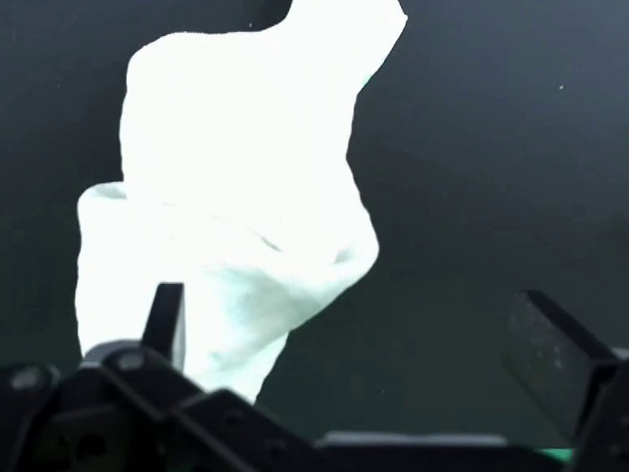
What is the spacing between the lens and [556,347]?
14.4 centimetres

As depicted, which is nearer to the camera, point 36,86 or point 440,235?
point 36,86

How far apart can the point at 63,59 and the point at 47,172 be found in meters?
0.069

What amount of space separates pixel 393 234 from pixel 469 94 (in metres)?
0.101

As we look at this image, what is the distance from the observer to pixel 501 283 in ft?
1.488

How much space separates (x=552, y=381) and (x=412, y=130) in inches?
10.01

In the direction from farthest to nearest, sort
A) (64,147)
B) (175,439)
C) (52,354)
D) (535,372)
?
1. (52,354)
2. (64,147)
3. (535,372)
4. (175,439)

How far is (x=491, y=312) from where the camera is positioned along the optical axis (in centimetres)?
46.5

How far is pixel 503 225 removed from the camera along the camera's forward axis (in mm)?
427

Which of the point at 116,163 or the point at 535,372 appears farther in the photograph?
the point at 116,163

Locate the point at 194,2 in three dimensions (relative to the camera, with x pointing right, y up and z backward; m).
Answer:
(-0.064, 0.125, -0.316)

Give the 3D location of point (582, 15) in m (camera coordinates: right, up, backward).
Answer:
(0.152, 0.126, -0.367)

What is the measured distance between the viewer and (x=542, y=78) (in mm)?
381

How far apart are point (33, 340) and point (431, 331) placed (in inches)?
11.44

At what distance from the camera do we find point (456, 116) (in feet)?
1.251

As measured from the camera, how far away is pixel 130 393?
4.00 inches

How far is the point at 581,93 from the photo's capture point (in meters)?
0.391
